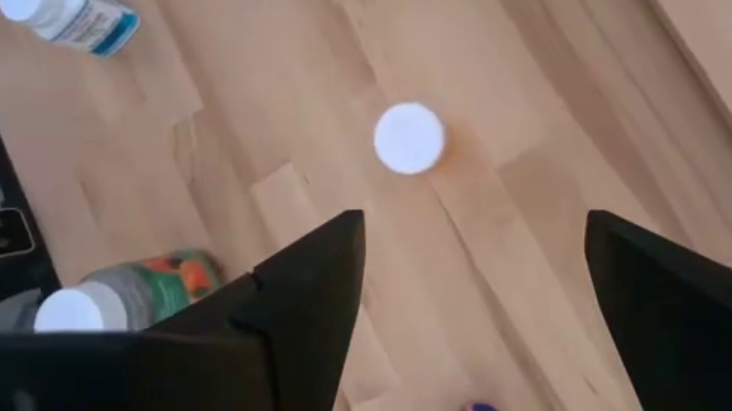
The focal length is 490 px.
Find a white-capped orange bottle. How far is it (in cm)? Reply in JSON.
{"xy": [407, 140], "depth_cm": 30.3}
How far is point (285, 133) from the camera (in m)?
0.39
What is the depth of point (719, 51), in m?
0.29
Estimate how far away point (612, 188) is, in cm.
34.2
